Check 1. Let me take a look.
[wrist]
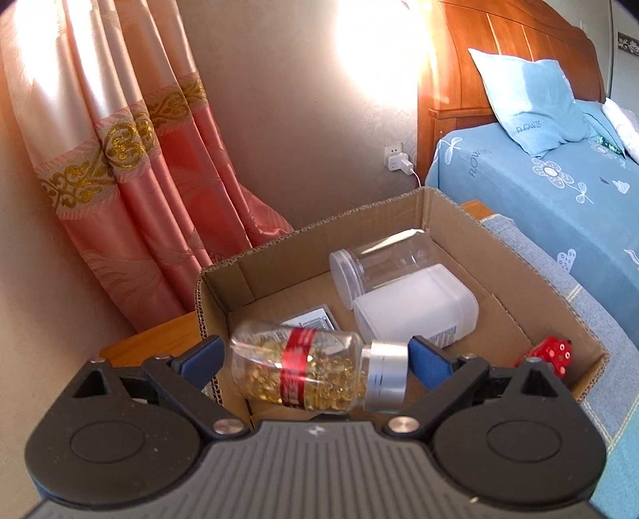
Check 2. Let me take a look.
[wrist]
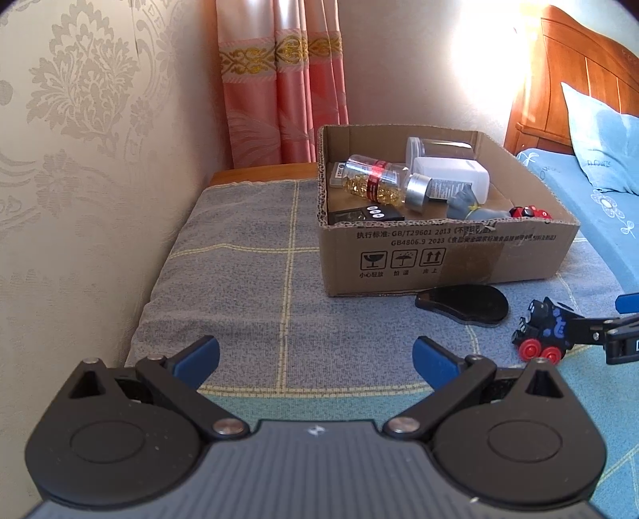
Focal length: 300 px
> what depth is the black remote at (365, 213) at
About 281 mm
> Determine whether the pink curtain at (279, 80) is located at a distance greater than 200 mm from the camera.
Yes
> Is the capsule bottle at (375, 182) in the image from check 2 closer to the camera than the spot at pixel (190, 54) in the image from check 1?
Yes
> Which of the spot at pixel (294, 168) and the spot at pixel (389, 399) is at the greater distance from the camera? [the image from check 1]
The spot at pixel (294, 168)
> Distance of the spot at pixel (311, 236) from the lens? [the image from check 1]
About 275 mm
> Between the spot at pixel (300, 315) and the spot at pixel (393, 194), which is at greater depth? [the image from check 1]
The spot at pixel (393, 194)
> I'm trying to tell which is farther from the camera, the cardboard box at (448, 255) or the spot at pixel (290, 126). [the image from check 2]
The spot at pixel (290, 126)
